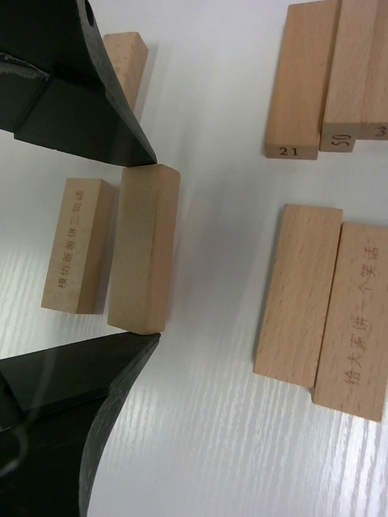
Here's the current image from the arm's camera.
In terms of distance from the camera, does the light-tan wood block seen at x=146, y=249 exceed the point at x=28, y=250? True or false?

False.

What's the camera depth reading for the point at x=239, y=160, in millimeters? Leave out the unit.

167

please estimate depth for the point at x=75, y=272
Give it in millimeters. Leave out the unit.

171

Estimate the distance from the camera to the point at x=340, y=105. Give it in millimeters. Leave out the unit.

131

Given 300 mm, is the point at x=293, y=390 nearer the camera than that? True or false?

True.

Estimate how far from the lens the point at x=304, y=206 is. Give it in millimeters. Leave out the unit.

139

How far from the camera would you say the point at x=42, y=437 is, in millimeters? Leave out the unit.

61

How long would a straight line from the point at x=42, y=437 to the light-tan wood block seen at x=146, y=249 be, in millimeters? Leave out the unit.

88

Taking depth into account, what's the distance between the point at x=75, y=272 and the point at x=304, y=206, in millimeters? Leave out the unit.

120

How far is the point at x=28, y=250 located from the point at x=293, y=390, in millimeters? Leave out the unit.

174

